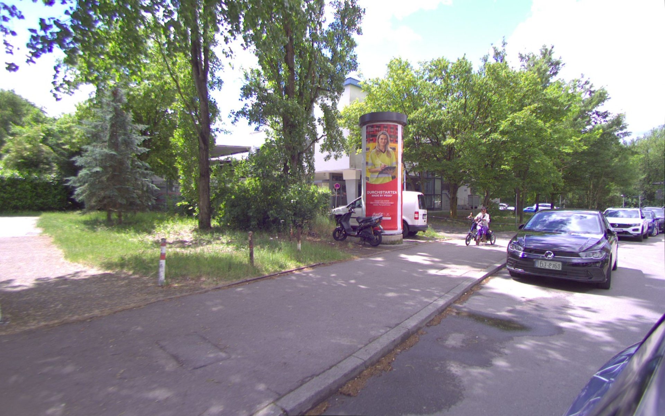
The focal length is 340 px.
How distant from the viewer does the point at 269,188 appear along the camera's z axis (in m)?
12.0

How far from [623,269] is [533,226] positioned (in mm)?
2630

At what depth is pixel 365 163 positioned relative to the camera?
11.5m

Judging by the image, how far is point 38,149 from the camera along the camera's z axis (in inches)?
962

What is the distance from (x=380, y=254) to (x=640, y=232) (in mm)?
14816

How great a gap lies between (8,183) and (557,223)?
3045 cm

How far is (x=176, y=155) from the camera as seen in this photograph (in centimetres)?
1272

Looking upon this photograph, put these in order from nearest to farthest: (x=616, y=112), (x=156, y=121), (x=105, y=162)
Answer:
(x=105, y=162) < (x=156, y=121) < (x=616, y=112)

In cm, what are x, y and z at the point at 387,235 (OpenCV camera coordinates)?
(191, 98, 1116)

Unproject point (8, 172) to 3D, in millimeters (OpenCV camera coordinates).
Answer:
(-21535, -2030, 23192)

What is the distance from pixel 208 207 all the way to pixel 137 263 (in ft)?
23.4

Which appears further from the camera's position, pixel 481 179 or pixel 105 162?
pixel 481 179

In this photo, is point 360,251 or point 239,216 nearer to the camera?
point 360,251

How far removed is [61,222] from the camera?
1392 cm

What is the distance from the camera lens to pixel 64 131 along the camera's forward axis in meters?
24.0

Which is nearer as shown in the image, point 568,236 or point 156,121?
point 568,236

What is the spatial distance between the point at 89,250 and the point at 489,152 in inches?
719

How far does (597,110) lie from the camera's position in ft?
94.4

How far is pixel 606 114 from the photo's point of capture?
96.2ft

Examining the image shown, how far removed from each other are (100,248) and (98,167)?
597 cm

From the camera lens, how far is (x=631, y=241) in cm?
1449

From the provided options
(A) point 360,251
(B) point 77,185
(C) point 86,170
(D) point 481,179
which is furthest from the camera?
(D) point 481,179

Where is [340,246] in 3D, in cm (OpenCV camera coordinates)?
(36, 117, 984)
